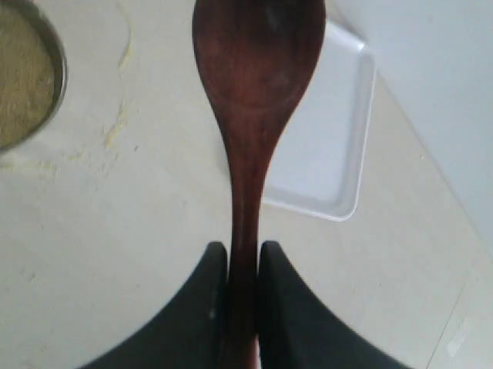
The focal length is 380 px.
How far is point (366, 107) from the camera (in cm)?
53.7
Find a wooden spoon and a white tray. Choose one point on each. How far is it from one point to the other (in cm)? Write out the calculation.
Wooden spoon: at (257, 46), depth ≈ 10.4 cm
White tray: at (313, 176), depth ≈ 48.7 cm
Difference in the image plane ≈ 9.6 cm
Depth difference = 48.7 - 10.4 = 38.3 cm
Total distance = √(difference in the image plane² + depth difference²) = √(9.6² + 38.3²) = 39.5 cm
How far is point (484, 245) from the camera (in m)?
0.721
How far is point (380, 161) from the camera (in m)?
0.563
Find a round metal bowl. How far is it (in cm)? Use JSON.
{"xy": [31, 13], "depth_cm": 27.7}
